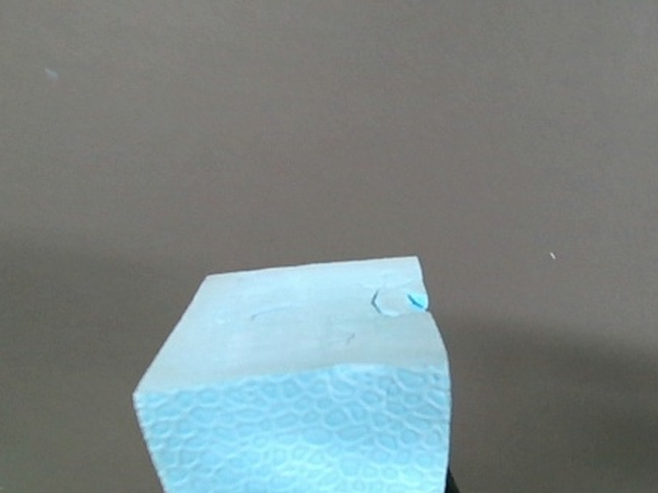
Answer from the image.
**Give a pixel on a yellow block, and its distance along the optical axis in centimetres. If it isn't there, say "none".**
none

**The blue block at (303, 418) is how far from the camera? Report lengths in centimetres. If it isn't there, say "none".**
10.8 centimeters

